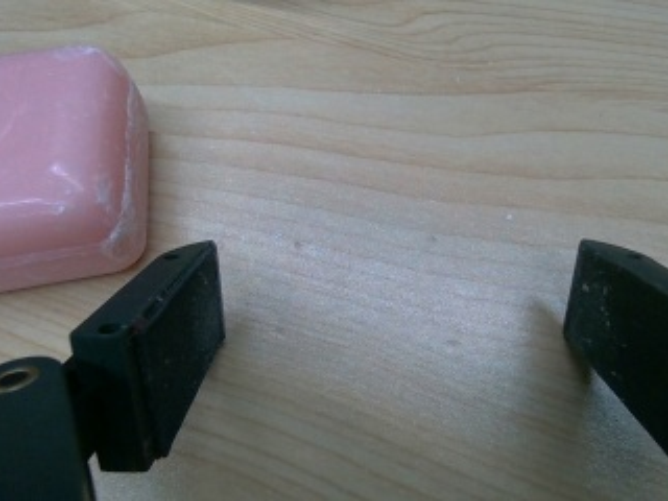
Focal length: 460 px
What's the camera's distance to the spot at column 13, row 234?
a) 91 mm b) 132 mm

a

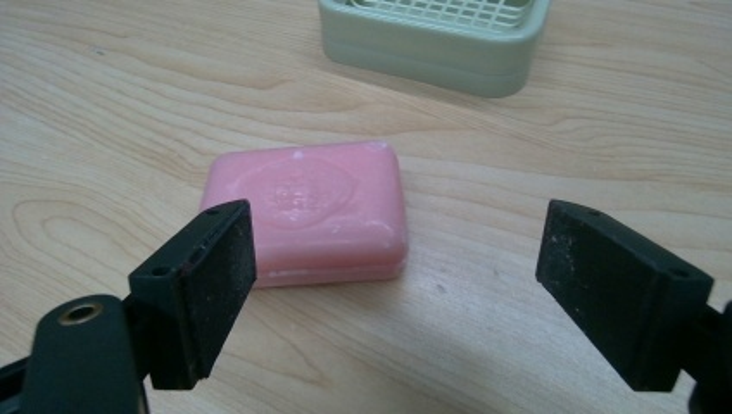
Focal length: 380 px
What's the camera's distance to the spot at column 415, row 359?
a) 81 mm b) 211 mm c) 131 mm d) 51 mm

c

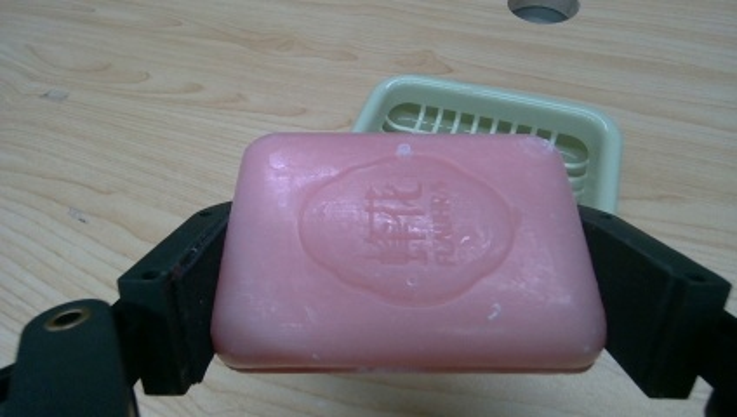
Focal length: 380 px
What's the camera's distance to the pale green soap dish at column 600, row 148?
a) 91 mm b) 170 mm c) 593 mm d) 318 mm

b

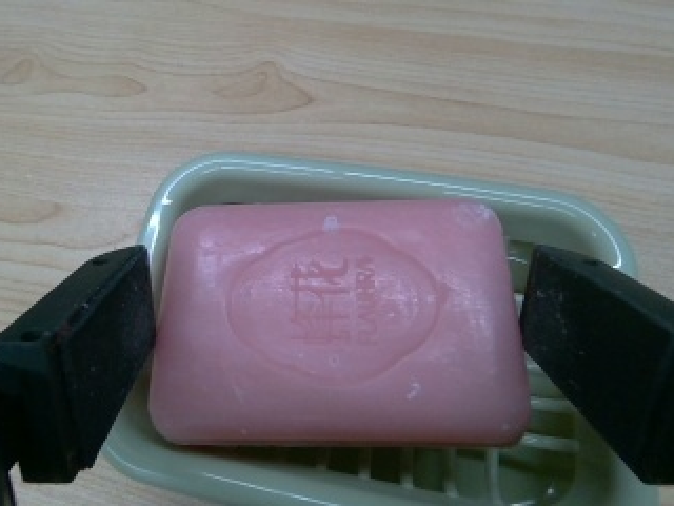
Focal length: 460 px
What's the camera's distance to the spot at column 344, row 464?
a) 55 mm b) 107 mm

b

